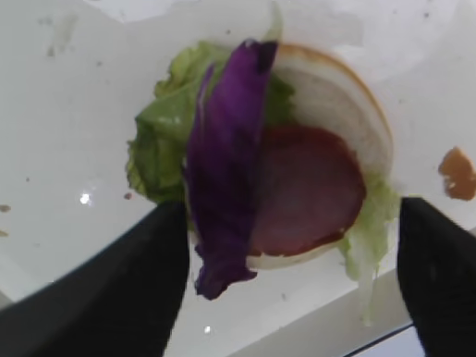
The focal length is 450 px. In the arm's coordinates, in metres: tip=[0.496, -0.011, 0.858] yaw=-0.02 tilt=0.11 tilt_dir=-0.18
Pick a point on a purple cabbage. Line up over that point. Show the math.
Purple cabbage: at (226, 163)
Going straight down, the gripper lands at: (283, 178)
Error right in the image ~ -0.017 m
Error up in the image ~ 0.010 m
Image right, in the arm's axes = (cos(yaw), sin(yaw)) = (cos(-0.02), sin(-0.02)) = (1.000, -0.020)
Image up, in the arm's axes = (-sin(yaw), cos(yaw)) = (0.020, 1.000)
Move = error right * image right + error up * image up = -0.017 * (1.000, -0.020) + 0.010 * (0.020, 1.000) = (-0.017, 0.010) m
Goal = tip + move = (0.496, -0.011) + (-0.017, 0.010) = (0.479, -0.001) m
Length of the move = sqrt((-0.017)**2 + 0.010**2) = 0.01972 m
Lined up to begin with (within 0.02 m)? 0.01972 < 0.02, so yes
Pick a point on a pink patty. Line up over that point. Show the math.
Pink patty: at (304, 191)
Going straight down, the gripper lands at: (283, 178)
Error right in the image ~ 0.007 m
Error up in the image ~ -0.007 m
Image right, in the arm's axes = (cos(yaw), sin(yaw)) = (cos(-0.02), sin(-0.02)) = (1.000, -0.020)
Image up, in the arm's axes = (-sin(yaw), cos(yaw)) = (0.020, 1.000)
Move = error right * image right + error up * image up = 0.007 * (1.000, -0.020) + (-0.007) * (0.020, 1.000) = (0.007, -0.007) m
Goal = tip + move = (0.496, -0.011) + (0.007, -0.007) = (0.503, -0.018) m
Length of the move = sqrt(0.007**2 + (-0.007)**2) = 0.010 m
Lined up to begin with (within 0.02 m)? 0.010 < 0.02, so yes
